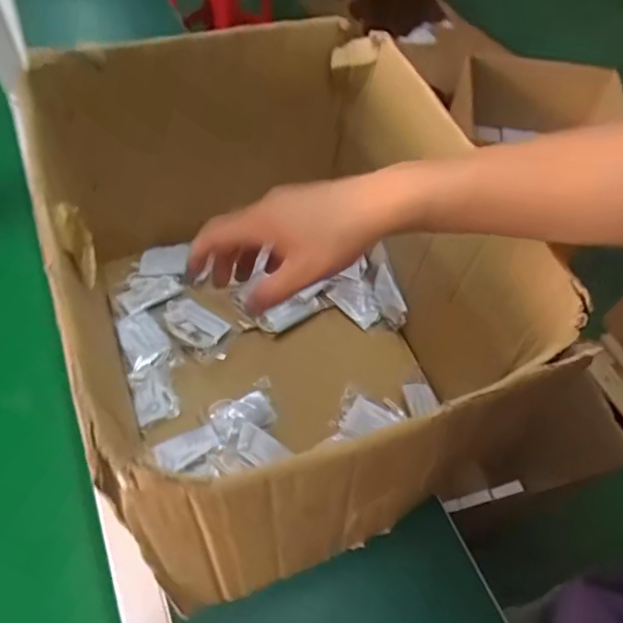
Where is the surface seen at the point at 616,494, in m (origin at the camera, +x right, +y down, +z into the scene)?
(0.763, 0.460, 1.296)

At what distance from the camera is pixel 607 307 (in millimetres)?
1478

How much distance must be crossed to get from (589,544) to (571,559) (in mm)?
60

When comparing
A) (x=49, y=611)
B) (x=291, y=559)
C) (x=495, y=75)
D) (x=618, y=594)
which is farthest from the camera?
(x=495, y=75)

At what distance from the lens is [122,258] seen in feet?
2.328

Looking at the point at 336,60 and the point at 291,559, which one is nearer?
the point at 291,559

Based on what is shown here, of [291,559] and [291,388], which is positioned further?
[291,388]

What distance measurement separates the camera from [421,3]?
2.444m

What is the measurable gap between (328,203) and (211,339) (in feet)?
1.119

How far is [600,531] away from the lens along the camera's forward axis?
1.264m

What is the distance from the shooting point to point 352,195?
0.332 meters

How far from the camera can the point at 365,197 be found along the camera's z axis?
1.076ft

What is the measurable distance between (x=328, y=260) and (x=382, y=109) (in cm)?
28.5

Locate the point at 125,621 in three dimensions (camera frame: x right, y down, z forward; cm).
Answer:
(-17.3, 28.9, 47.1)

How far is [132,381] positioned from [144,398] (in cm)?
2.5

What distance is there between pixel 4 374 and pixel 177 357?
206 millimetres

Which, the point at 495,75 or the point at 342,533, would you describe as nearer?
the point at 342,533

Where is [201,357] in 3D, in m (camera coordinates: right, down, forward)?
(-0.133, 0.056, 0.625)

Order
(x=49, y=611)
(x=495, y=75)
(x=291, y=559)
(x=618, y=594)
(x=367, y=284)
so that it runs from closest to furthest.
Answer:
(x=291, y=559) < (x=618, y=594) < (x=49, y=611) < (x=367, y=284) < (x=495, y=75)

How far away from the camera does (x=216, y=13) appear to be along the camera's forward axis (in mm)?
2246

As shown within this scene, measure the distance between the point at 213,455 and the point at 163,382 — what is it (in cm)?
12.0

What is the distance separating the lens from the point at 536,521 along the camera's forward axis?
4.179 feet

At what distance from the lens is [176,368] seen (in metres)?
0.613
